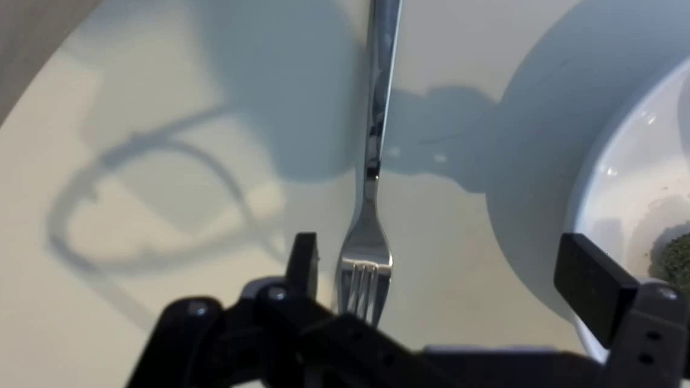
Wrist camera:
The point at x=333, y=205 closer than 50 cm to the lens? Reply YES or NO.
YES
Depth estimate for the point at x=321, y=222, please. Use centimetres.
The depth is 23.5 cm.
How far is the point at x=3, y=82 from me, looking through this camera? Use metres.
I'd say 1.116 m.
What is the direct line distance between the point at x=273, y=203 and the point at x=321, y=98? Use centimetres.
roughly 6.1 cm
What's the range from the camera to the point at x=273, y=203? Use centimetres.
Its depth is about 23.7 cm.
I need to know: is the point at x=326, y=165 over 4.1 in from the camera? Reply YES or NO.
YES
